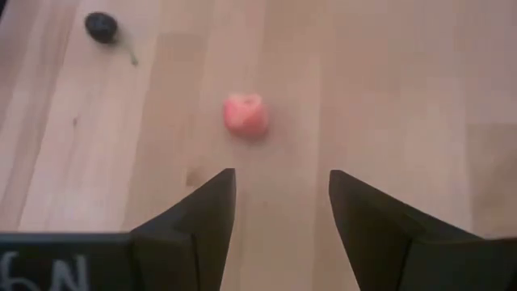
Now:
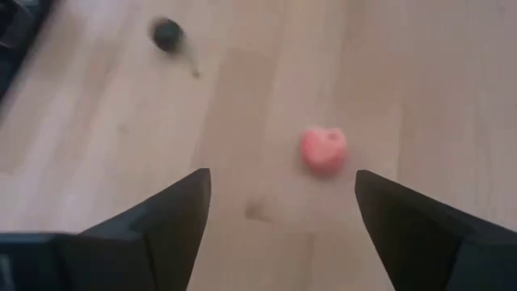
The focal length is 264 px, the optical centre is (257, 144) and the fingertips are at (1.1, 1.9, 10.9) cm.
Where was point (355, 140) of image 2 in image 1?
[277, 101]
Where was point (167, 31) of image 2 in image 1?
[100, 25]
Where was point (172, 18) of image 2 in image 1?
[107, 11]
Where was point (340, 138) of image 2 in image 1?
[255, 102]
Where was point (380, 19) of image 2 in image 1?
out of view
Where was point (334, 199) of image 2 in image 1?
[261, 158]
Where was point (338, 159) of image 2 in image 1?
[256, 122]
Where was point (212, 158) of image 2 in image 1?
[153, 136]
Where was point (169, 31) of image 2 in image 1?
[102, 24]
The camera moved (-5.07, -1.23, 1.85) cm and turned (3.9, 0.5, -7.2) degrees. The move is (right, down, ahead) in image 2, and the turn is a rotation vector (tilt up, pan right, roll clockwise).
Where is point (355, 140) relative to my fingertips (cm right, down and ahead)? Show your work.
In image 1: (277, 101)
Lens distortion: small
Without the rotation = (277, 101) rotated by (-3.9, -0.5, 7.2) degrees = (279, 122)
Shift in x = 279 − 355 = -76 px
Pixels from centre = 279 − 257 = 22 px
Depth = (focal length × move right − pixels from centre × move ahead) ÷ shift = (264 × (-5.07) − 22 × 1.85) ÷ (-76) = (-1338.48 − 40.7) ÷ (-76) = -1379.18 ÷ (-76) = 18.1 cm
Right of the camera = (x − centre x) × depth ÷ focal length = (355 − 257) × 18.1 ÷ 264 = 6.7 cm
Down from the camera = (y − centre y) × depth ÷ focal length = (140 − 144) × 18.1 ÷ 264 = -0.3 cm
From the fingertips = (right, down, depth) − fingertips = (6.7, -0.3, 18.1) − (1.1, 1.9, 10.9) = (5.6, -2.2, 7.2) cm
Between the fingers? no
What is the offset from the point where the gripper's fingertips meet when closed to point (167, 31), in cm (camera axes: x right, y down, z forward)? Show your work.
In image 1: (100, 25)
Lens distortion: small
Without the rotation = (100, 25) rotated by (-3.9, -0.5, 7.2) degrees = (116, 27)
Shift in x = 116 − 167 = -51 px
Pixels from centre = 116 − 257 = -141 px
Depth = (focal length × move right − pixels from centre × move ahead) ÷ shift = (264 × (-5.07) − (-141) × 1.85) ÷ (-51) = (-1338.48 − (-260.85)) ÷ (-51) = -1077.63 ÷ (-51) = 21.1 cm
Right of the camera = (x − centre x) × depth ÷ focal length = (167 − 257) × 21.1 ÷ 264 = -7.2 cm
Down from the camera = (y − centre y) × depth ÷ focal length = (31 − 144) × 21.1 ÷ 264 = -9.0 cm
From the fingertips = (right, down, depth) − fingertips = (-7.2, -9.0, 21.1) − (1.1, 1.9, 10.9) = (-8.3, -10.9, 10.2) cm
Between the fingers? no
